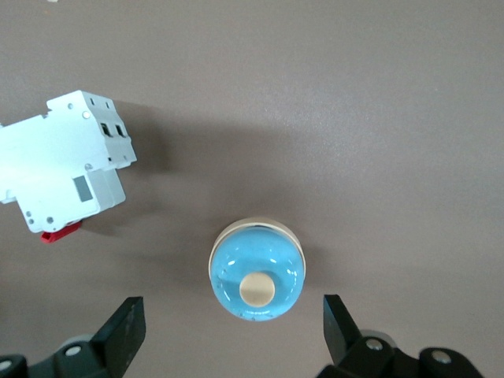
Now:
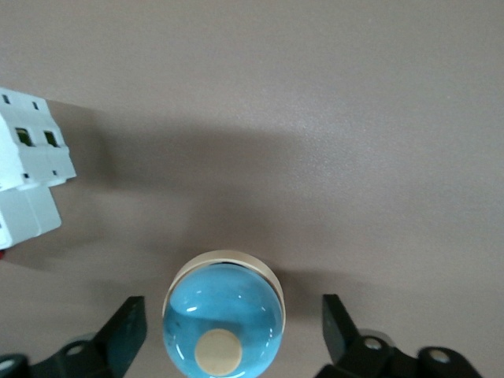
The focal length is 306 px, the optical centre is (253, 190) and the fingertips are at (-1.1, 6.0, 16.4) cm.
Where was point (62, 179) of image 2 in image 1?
[129, 162]
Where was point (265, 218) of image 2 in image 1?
[288, 191]
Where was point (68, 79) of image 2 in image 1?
[129, 83]
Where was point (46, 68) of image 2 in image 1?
[112, 74]
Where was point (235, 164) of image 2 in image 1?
[263, 147]
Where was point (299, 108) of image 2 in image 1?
[314, 101]
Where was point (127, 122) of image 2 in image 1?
[176, 116]
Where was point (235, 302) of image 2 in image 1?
[268, 254]
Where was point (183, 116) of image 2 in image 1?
[221, 110]
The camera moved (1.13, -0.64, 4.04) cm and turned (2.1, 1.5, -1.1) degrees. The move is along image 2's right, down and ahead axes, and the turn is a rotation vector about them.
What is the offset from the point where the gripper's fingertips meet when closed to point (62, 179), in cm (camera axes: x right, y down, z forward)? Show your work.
In image 1: (129, 162)
Lens distortion: small
With the camera's turn undone = (129, 162) rotated by (-2.1, -1.5, 1.1) degrees = (120, 171)
Shift in x = 120 - 62 = 58 px
Pixels from centre = 120 - 253 = -133 px
Depth = (focal length · move right - pixels from centre · move ahead) / shift = (306 · 1.13 - (-133) · 4.04) / 58 = (345.78 - (-537.32)) / 58 = 883.1 / 58 = 15.2 cm
Right of the camera = (x - centre x) · depth / focal length = (62 - 253) · 15.2 / 306 = -9.5 cm
Down from the camera = (y - centre y) · depth / focal length = (179 - 190) · 15.2 / 306 = -0.5 cm
From the fingertips = (right, down, depth) - fingertips = (-9.5, -0.5, 15.2) - (-1.1, 6.0, 16.4) = (-8.4, -6.5, -1.2) cm
Is that point where the fingertips would close? no
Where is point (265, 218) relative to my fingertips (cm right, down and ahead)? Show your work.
In image 1: (288, 191)
Lens distortion: small
With the camera's turn undone = (288, 191) rotated by (-2.1, -1.5, 1.1) degrees = (280, 203)
Shift in x = 280 - 265 = 15 px
Pixels from centre = 280 - 253 = 27 px
Depth = (focal length · move right - pixels from centre · move ahead) / shift = (306 · 1.13 - 27 · 4.04) / 15 = (345.78 - 109.08) / 15 = 236.7 / 15 = 15.8 cm
Right of the camera = (x - centre x) · depth / focal length = (265 - 253) · 15.8 / 306 = 0.6 cm
Down from the camera = (y - centre y) · depth / focal length = (218 - 190) · 15.8 / 306 = 1.4 cm
From the fingertips = (right, down, depth) - fingertips = (0.6, 1.4, 15.8) - (-1.1, 6.0, 16.4) = (1.7, -4.6, -0.6) cm
Is that point where the fingertips would close? no
